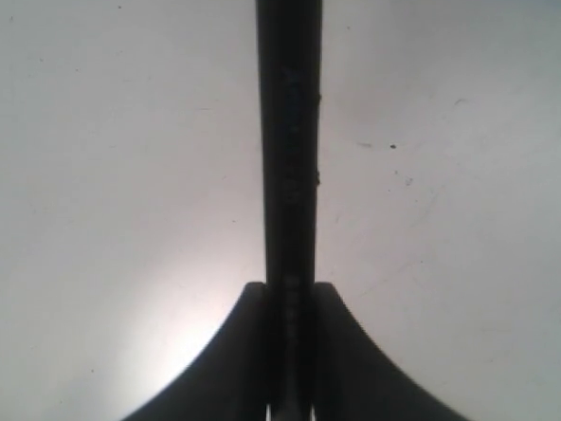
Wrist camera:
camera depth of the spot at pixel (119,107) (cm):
17.3
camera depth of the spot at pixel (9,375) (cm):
41.3
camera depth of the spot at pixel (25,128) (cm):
19.7
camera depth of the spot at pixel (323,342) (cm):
8.5
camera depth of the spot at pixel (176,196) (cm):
19.5
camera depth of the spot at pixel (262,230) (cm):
19.3
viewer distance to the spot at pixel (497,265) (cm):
16.6
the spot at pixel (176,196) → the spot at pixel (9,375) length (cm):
32.4
